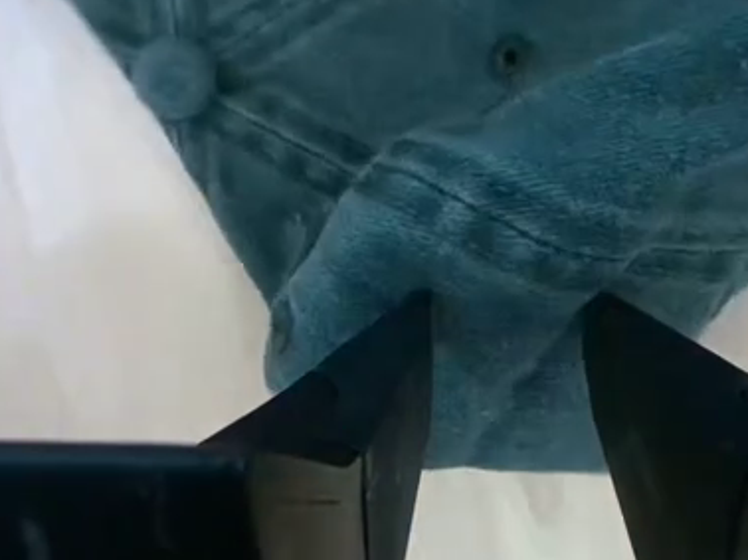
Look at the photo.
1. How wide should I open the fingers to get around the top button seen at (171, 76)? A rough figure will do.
about 2 cm
